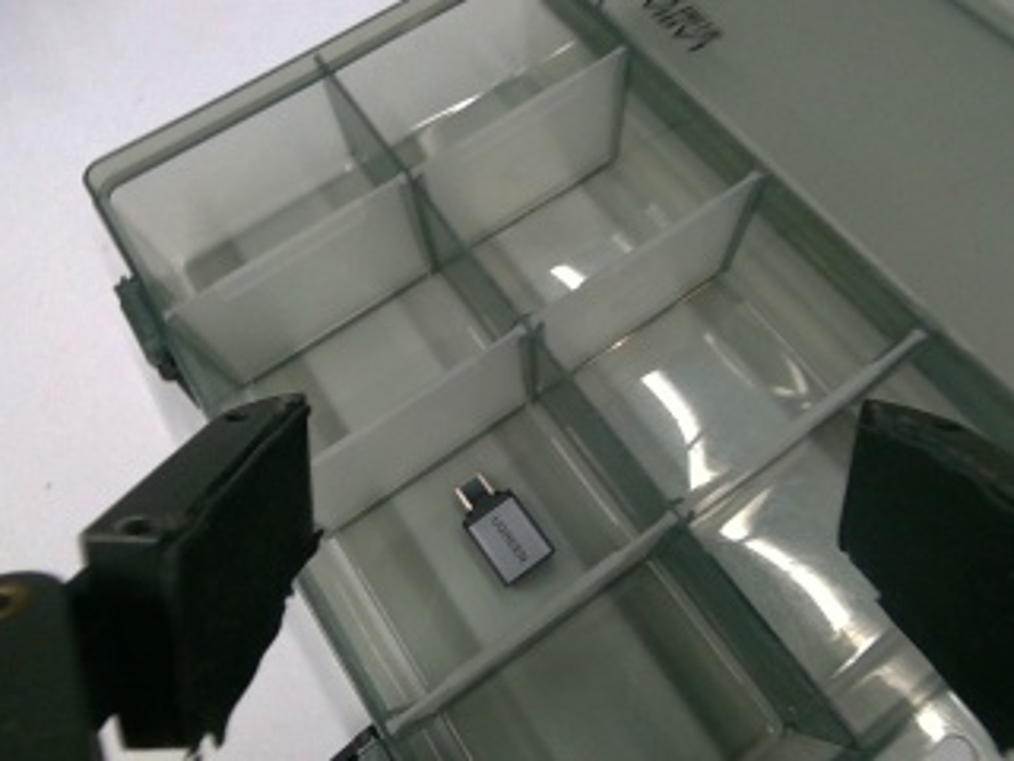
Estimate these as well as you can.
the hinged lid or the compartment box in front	the compartment box
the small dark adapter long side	2.6cm
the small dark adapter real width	1.3cm
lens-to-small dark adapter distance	16.2cm
